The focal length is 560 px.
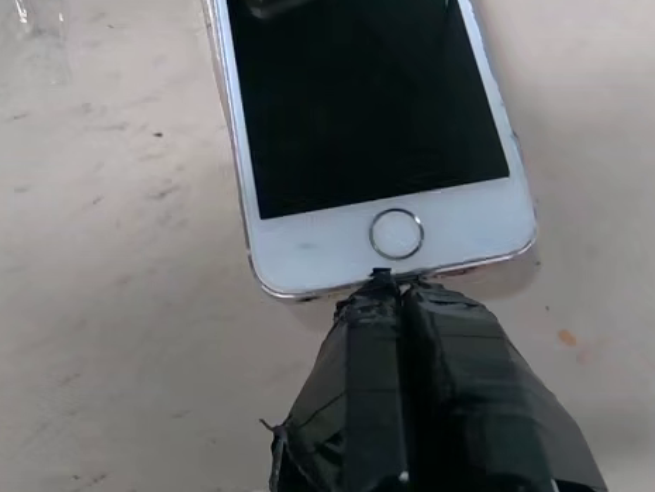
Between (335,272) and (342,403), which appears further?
(335,272)

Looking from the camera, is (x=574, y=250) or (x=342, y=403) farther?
(x=574, y=250)

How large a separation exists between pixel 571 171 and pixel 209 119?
8.3 centimetres

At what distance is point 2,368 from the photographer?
0.383ft

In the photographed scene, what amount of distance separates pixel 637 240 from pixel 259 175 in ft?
0.27

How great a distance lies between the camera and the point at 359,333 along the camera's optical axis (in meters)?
0.08

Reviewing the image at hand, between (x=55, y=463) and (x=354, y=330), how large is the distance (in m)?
0.07

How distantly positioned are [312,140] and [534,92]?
0.181 ft

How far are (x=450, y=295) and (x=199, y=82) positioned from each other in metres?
0.08

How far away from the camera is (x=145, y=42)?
132 mm

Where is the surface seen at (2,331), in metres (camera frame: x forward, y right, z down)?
(0.118, -0.069, 0.018)

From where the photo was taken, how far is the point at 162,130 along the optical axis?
128 mm

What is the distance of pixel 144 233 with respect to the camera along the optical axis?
12.2 centimetres

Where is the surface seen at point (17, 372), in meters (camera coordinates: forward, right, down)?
(0.116, -0.065, 0.026)

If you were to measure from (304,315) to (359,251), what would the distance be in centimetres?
2.0

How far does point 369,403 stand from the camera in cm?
6.2

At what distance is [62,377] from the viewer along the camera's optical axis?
0.380 feet

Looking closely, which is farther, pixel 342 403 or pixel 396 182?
pixel 396 182

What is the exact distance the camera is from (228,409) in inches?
4.45

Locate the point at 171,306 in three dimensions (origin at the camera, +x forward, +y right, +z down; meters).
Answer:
(0.119, -0.033, 0.013)

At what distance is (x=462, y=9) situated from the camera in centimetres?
12.3
